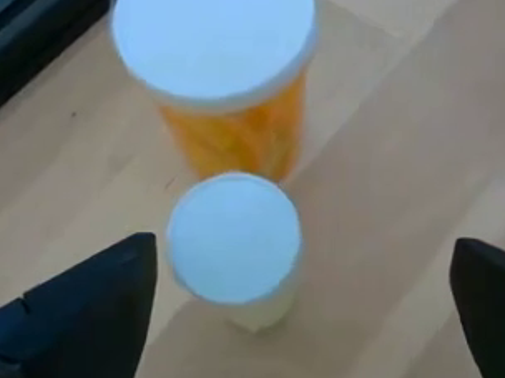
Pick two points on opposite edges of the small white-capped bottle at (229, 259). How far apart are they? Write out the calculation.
Real span ~ 2.6 cm
Opposite edges: (202, 301), (278, 188)
Apparent span = sqrt((278 - 202)**2 + (301 - 188)**2) = 136 px
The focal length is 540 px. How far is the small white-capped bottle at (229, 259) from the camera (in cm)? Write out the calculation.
Depth = focal length * real span / apparent span = 540 * 2.6 / 136 = 10.3 cm
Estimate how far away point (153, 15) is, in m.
0.120
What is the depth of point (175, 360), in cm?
15.5
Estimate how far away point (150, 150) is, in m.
0.182
